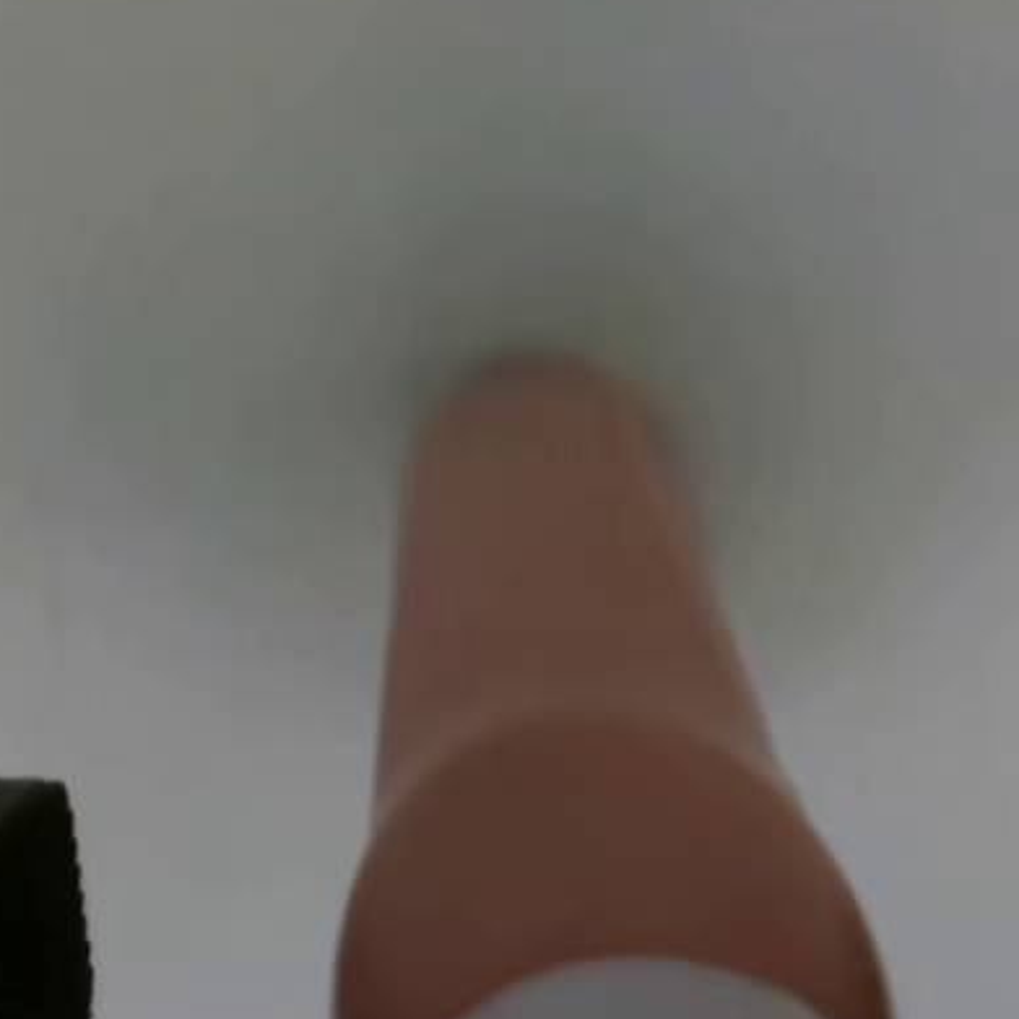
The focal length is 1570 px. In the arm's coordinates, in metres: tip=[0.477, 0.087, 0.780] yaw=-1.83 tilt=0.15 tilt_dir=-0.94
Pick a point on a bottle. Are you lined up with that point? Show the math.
Bottle: at (591, 757)
Spot straight below the gripper: (524, 581)
Offset right in the image ≈ -0.003 m
Offset up in the image ≈ 0.021 m, ignoring height (the point only appears below the landing spot because of the viewpoint)
Image right, in the arm's axes = (cos(yaw), sin(yaw)) = (cos(-1.83), sin(-1.83)) = (-0.256, -0.967)
Image up, in the arm's axes = (-sin(yaw), cos(yaw)) = (0.967, -0.256)
Move = offset right × image right + offset up × image up = -0.003 × (-0.256, -0.967) + 0.021 × (0.967, -0.256) = (0.021, -0.002) m
Goal = tip + move = (0.477, 0.087) + (0.021, -0.002) = (0.498, 0.085) m
Distance to move = √(0.021² + (-0.002)²) = 0.021 m
Lined up (within 0.02 m)? 0.021 ≥ 0.02, so no
